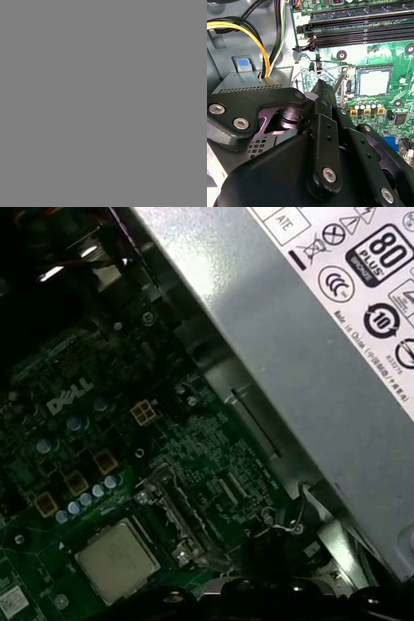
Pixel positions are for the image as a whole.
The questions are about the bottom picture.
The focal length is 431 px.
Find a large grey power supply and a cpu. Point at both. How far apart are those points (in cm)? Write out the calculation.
Large grey power supply: at (379, 315), depth ~ 8.2 cm
Cpu: at (116, 559), depth ~ 21.0 cm
Offset in the image plane ~ 13.1 cm
Depth offset = 21.0 - 8.2 = 12.8 cm
Distance = sqrt(offset in the image plane**2 + depth offset**2) = sqrt(13.1**2 + 12.8**2) = 18.3 cm
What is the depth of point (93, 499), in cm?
21.7
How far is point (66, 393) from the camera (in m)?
0.226
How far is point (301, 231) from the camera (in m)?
0.084
